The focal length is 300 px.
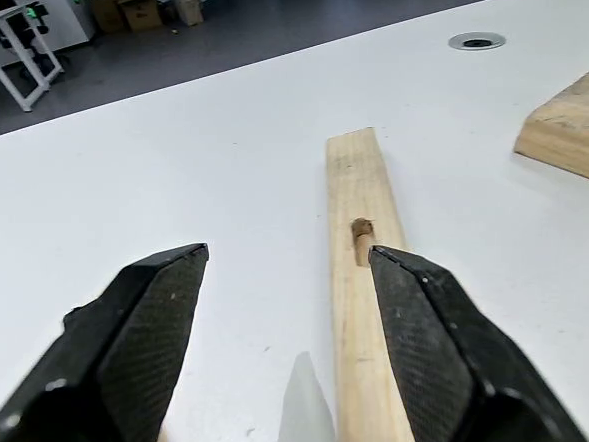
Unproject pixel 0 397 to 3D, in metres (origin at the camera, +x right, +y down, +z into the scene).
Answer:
(-0.151, 0.091, 0.148)

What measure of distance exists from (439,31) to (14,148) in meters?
0.55

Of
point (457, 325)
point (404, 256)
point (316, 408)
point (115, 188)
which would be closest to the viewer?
point (457, 325)

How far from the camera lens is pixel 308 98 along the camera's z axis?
33.8 centimetres

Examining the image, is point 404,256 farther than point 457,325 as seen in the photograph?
Yes

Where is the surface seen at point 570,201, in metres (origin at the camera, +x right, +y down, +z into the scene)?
(0.160, -0.011, 0.176)

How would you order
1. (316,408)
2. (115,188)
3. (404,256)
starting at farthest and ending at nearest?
1. (115,188)
2. (316,408)
3. (404,256)

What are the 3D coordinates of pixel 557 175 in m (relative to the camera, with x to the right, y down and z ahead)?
(0.166, -0.028, 0.193)

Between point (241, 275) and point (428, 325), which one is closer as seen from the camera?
point (428, 325)

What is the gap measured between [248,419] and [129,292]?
0.09 m

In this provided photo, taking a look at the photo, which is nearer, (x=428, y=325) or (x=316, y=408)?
(x=428, y=325)

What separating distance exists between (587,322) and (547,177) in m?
0.10

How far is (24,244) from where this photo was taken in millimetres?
235

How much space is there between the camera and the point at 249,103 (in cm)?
35.1

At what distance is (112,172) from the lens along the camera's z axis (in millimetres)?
293

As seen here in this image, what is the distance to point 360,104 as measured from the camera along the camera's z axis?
12.16 inches

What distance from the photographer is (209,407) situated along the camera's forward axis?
130mm

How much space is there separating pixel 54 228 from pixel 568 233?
1.144 ft

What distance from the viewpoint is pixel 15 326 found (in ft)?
0.59

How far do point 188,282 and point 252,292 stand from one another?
0.09 metres

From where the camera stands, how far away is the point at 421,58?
0.36 meters

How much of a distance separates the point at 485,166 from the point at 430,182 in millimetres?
39

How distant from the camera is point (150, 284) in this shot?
6.6cm
